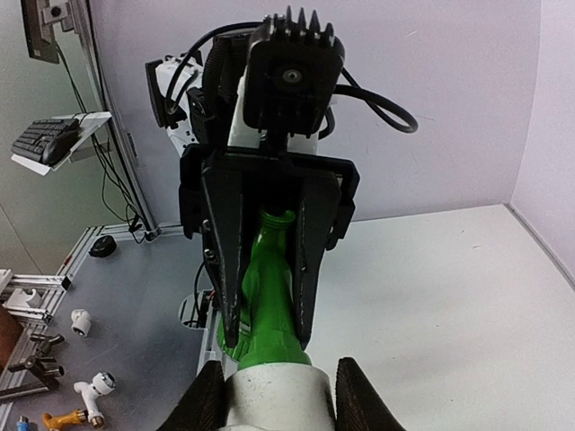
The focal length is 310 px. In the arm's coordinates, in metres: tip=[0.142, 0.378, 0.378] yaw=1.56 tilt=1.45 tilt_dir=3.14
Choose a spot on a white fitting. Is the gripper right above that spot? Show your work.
White fitting: pixel (274, 399)
Where the gripper would land: (287, 370)
Offset right in the picture: about -0.004 m
Offset up in the picture: about -0.014 m
Picture right, in the arm's axes = (cos(yaw), sin(yaw)) = (cos(1.56), sin(1.56)) = (0.011, 1.000)
Picture up, in the arm's axes = (-sin(yaw), cos(yaw)) = (-1.000, 0.011)
Move = offset right * picture right + offset up * picture up = -0.004 * (0.011, 1.000) + (-0.014) * (-1.000, 0.011) = (0.014, -0.004) m
New position = tip + move = (0.142, 0.378) + (0.014, -0.004) = (0.156, 0.374) m
Distance to move = sqrt(0.014^2 + (-0.004)^2) = 0.015 m
Lined up (within 0.02 m)? 0.015 < 0.02, so yes
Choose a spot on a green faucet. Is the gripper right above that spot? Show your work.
Green faucet: pixel (270, 291)
Where the gripper would land: (287, 370)
Offset right in the picture: about -0.006 m
Offset up in the picture: about 0.037 m
Picture right, in the arm's axes = (cos(yaw), sin(yaw)) = (cos(1.56), sin(1.56)) = (0.011, 1.000)
Picture up, in the arm's axes = (-sin(yaw), cos(yaw)) = (-1.000, 0.011)
Move = offset right * picture right + offset up * picture up = -0.006 * (0.011, 1.000) + 0.037 * (-1.000, 0.011) = (-0.037, -0.006) m
New position = tip + move = (0.142, 0.378) + (-0.037, -0.006) = (0.105, 0.372) m
Distance to move = sqrt((-0.037)^2 + (-0.006)^2) = 0.037 m
Lined up (within 0.02 m)? 0.037 >= 0.02, so no
